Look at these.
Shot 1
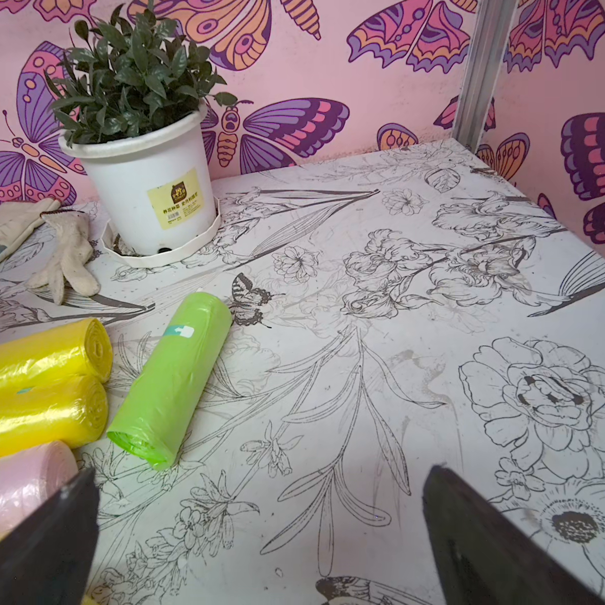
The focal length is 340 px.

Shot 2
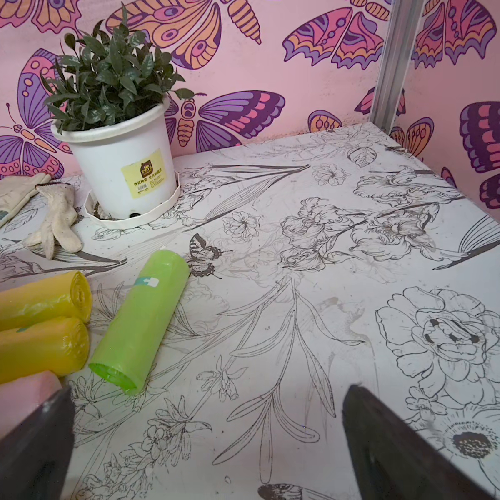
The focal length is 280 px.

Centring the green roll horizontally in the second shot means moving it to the right.
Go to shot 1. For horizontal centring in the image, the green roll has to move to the right.
